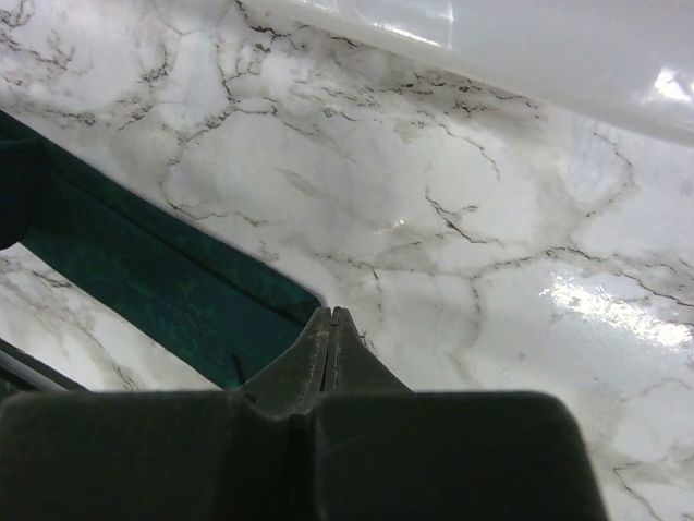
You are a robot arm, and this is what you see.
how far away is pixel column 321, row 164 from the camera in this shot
176 mm
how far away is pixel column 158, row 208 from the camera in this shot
210 mm
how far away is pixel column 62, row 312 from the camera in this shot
260 mm
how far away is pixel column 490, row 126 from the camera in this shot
151 mm
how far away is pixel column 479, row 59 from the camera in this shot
146 mm
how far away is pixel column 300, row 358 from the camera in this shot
98 mm
